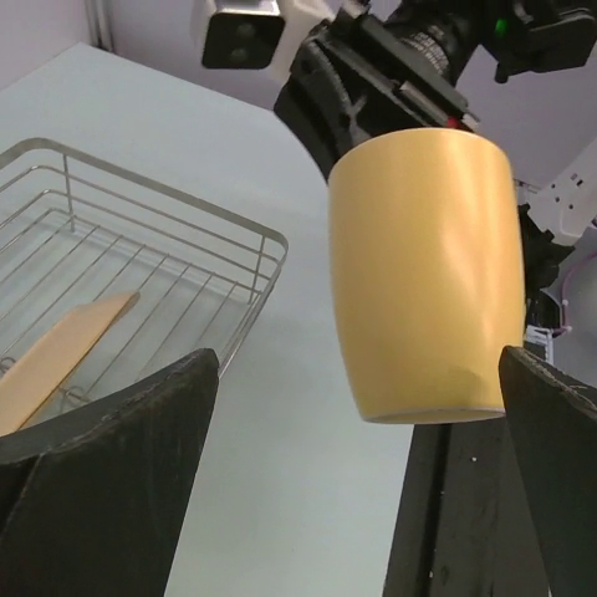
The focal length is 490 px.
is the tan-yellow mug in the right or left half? Right.
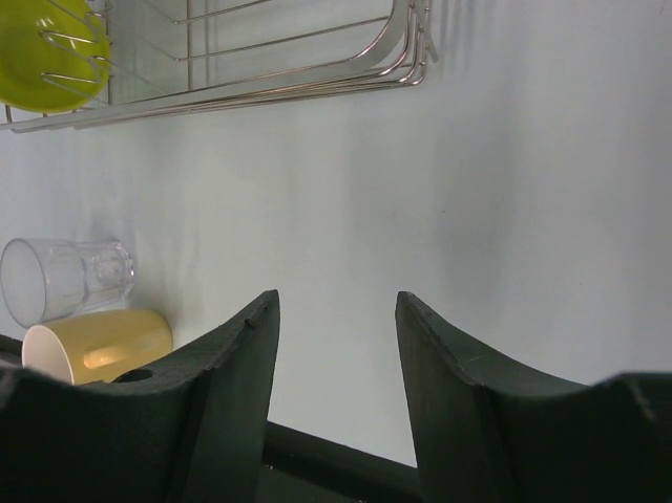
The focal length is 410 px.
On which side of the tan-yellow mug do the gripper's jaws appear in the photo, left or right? Right.
